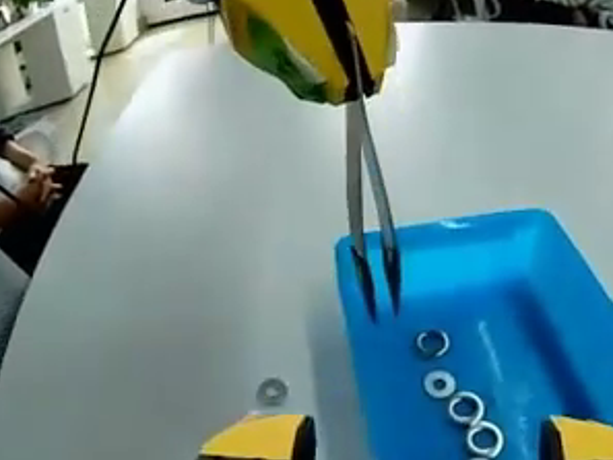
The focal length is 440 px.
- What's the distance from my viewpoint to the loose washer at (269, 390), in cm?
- 22.0 centimeters
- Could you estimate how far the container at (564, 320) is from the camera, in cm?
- 19.9 centimeters
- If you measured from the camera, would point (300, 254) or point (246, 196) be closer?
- point (300, 254)
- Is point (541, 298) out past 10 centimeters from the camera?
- yep
